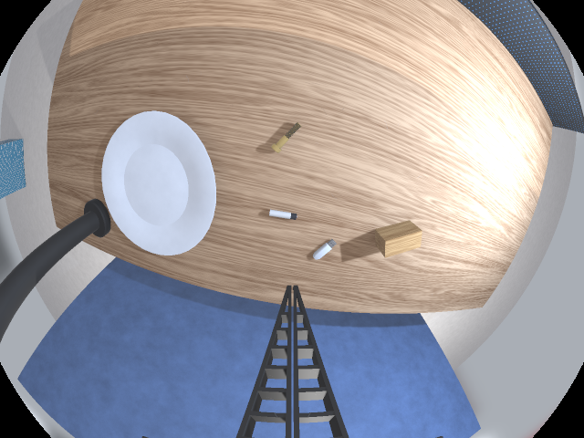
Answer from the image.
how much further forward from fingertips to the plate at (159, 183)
191 millimetres

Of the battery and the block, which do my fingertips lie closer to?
the battery

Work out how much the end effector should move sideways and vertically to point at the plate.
left 232 millimetres, then up 34 millimetres

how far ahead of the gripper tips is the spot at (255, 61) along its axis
205 millimetres

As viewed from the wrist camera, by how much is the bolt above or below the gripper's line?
up 93 millimetres

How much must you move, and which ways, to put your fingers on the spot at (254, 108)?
left 56 millimetres, then up 140 millimetres, then forward 203 millimetres

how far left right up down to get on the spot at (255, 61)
left 56 millimetres, then up 217 millimetres

